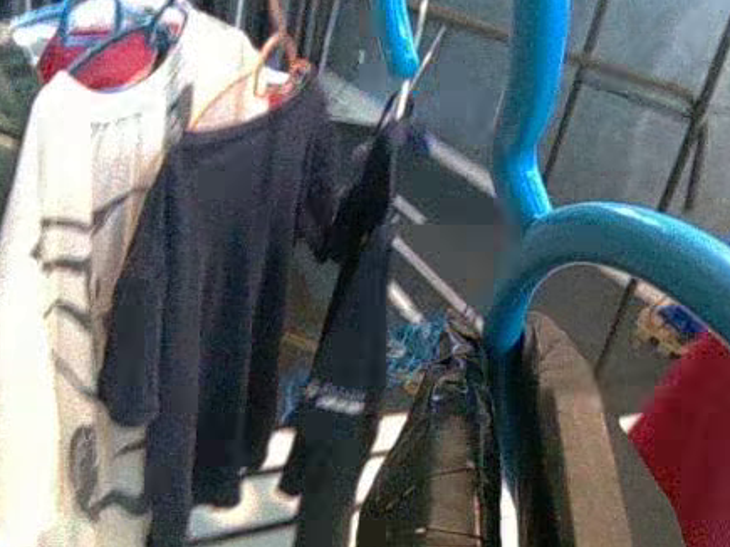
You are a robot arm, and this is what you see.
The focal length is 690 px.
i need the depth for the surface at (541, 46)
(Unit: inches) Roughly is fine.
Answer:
It's about 3in away.
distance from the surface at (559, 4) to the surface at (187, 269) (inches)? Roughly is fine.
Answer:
I'd say 21in.
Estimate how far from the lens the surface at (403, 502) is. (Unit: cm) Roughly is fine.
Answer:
About 7cm from the camera.
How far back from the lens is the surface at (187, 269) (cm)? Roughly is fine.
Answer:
Around 60cm.
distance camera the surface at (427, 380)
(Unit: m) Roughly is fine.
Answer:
0.09m, roughly.
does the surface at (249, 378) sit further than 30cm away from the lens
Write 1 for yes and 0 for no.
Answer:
1
